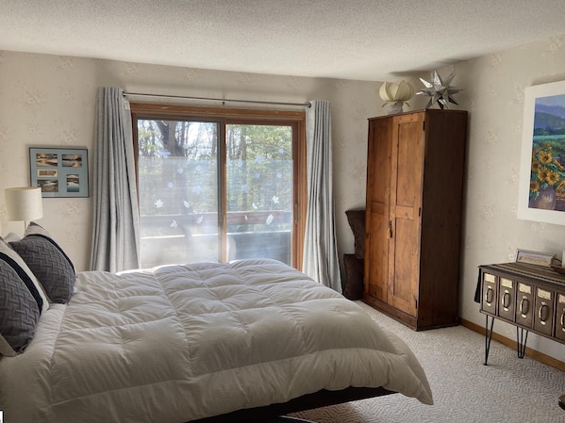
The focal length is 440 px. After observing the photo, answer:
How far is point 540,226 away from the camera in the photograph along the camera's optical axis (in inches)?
138

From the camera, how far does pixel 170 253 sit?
4.62 metres

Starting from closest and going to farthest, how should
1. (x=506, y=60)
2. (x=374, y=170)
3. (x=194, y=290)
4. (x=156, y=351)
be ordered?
(x=156, y=351) → (x=194, y=290) → (x=506, y=60) → (x=374, y=170)

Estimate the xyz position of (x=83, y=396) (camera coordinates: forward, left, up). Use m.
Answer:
(1.84, 0.83, -0.77)

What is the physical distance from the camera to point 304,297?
2668mm

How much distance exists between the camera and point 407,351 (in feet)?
7.92

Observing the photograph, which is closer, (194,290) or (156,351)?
(156,351)

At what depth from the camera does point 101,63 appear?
13.7 ft

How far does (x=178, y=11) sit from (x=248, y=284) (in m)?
1.84

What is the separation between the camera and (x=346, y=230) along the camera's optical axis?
5.22m

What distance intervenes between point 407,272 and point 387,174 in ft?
3.31

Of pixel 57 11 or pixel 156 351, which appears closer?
pixel 156 351

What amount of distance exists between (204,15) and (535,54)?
2.61 m

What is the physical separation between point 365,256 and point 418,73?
2.11m

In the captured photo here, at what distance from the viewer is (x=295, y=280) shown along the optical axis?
3.04 m

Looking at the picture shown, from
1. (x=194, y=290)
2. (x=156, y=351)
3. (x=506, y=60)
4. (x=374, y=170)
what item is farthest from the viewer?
(x=374, y=170)

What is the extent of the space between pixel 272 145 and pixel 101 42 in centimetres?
204

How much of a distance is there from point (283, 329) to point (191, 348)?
465mm

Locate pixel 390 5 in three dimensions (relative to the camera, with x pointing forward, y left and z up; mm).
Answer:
(2674, -664, 1265)

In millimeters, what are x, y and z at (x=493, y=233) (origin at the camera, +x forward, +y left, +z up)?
(3948, -1899, -195)

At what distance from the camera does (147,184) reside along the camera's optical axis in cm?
446

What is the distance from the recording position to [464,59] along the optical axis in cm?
413

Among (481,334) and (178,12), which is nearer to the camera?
(178,12)
